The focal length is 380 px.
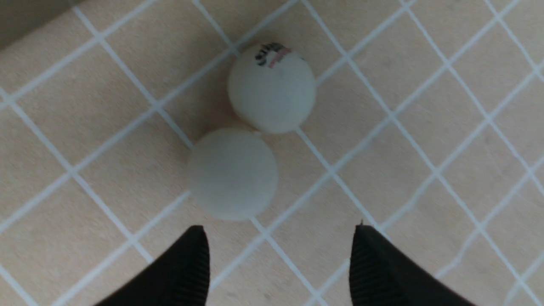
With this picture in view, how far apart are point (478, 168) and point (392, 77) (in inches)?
2.85

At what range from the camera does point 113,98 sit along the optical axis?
0.590 ft

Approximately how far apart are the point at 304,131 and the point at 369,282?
11.0cm

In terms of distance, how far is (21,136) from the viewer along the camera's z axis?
170 millimetres

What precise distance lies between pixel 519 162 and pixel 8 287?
0.892ft

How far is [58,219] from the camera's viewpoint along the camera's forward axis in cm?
17.1

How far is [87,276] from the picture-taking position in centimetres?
17.1

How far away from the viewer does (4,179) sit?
0.548 ft

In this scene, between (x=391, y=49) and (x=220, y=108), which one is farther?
(x=391, y=49)

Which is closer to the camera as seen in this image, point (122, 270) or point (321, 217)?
point (122, 270)

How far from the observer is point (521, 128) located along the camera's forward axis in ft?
0.755

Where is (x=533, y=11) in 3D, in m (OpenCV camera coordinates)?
(0.164, -0.092, 0.241)

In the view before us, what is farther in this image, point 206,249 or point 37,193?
point 37,193

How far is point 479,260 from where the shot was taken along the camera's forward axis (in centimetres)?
21.6

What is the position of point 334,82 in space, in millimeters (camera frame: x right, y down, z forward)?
(33, -41, 206)

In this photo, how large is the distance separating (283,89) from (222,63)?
0.158ft

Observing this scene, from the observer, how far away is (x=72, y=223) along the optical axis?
6.76 inches
